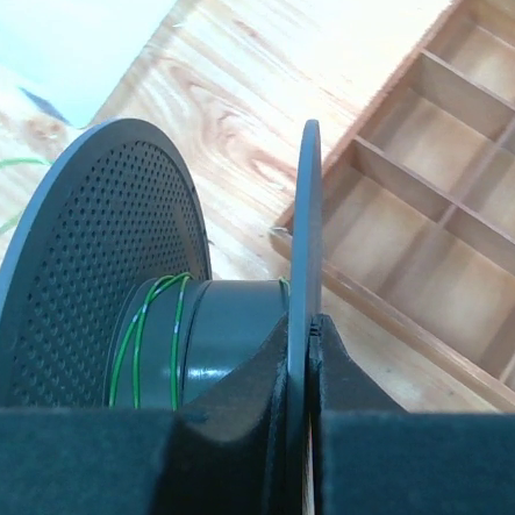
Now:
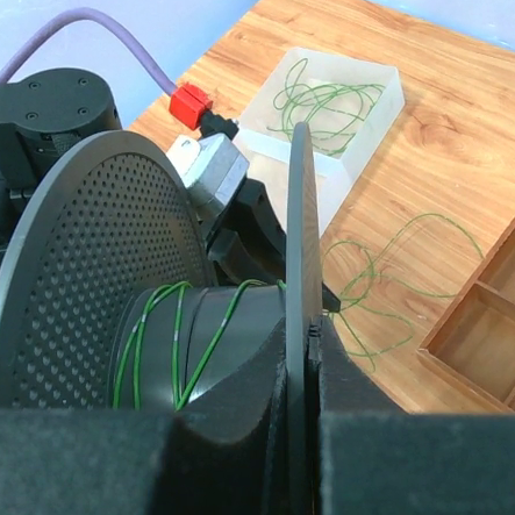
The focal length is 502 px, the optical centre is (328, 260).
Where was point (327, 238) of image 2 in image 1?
[140, 67]
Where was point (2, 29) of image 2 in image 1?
out of view
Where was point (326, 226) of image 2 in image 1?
[139, 52]
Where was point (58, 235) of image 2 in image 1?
moved
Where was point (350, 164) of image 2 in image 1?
out of view
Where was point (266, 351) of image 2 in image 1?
on the gripper
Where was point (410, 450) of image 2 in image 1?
on the gripper
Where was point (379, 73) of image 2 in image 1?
out of view
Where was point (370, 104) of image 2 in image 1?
out of view
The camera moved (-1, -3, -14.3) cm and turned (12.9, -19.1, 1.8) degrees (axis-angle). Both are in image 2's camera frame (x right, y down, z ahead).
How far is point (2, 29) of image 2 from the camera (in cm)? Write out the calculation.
Match in image 1: out of view, so can't triangulate
Depth ≈ 66.1 cm
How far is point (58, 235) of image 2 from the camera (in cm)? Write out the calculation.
Match in image 1: it moved, so can't triangulate
Depth ≈ 12.6 cm
